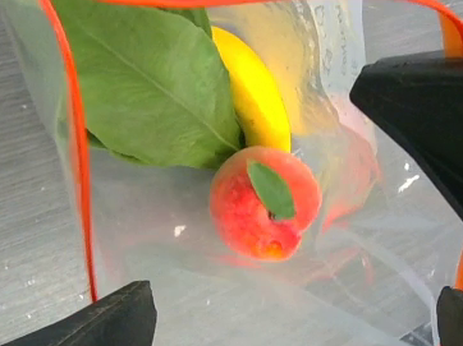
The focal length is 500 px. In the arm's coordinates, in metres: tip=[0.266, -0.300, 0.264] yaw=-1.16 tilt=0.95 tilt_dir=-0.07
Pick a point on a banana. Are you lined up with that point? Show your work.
Banana: at (257, 100)
Where the gripper would land if it went straight down: (110, 235)
Offset right in the image ≈ 0.073 m
Offset up in the image ≈ 0.090 m
Image right, in the arm's axes = (cos(yaw), sin(yaw)) = (cos(-1.16), sin(-1.16)) = (0.399, -0.917)
Image up, in the arm's axes = (-sin(yaw), cos(yaw)) = (0.917, 0.399)
Move = offset right · image right + offset up · image up = 0.073 · (0.399, -0.917) + 0.090 · (0.917, 0.399) = (0.112, -0.031) m
Target = tip + move = (0.266, -0.300) + (0.112, -0.031) = (0.378, -0.331) m
Length of the move = √(0.112² + (-0.031)²) = 0.116 m
Lined up (within 0.02 m)? 0.116 ≥ 0.02, so no
